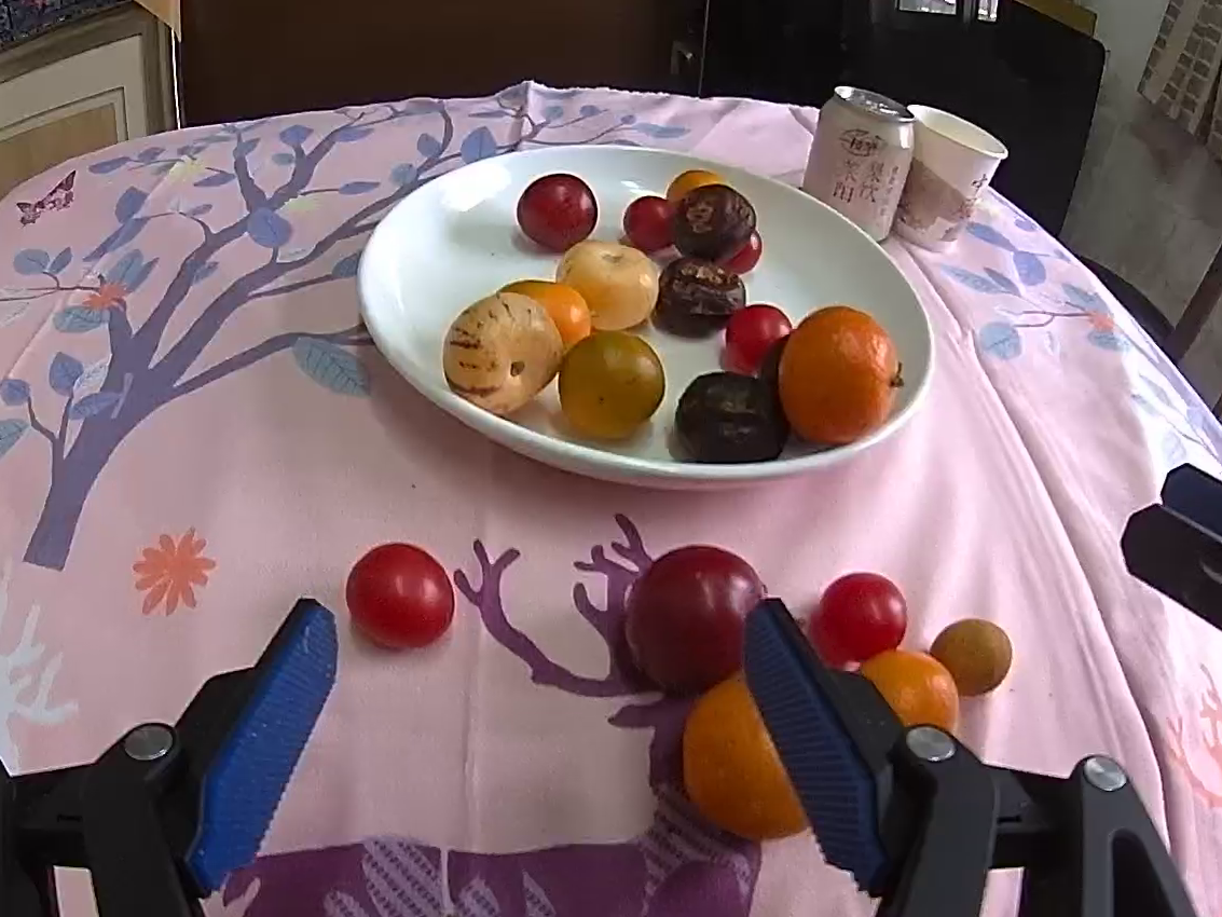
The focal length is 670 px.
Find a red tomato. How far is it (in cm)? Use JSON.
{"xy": [400, 597], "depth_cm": 17.3}
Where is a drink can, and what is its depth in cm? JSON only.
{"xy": [859, 160], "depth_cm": 33.4}
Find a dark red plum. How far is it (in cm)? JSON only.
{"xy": [689, 618], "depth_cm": 16.4}
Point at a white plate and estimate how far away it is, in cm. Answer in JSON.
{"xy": [441, 238], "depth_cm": 31.6}
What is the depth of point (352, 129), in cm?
43.4
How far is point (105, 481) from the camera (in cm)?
22.2
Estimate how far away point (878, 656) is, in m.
0.165
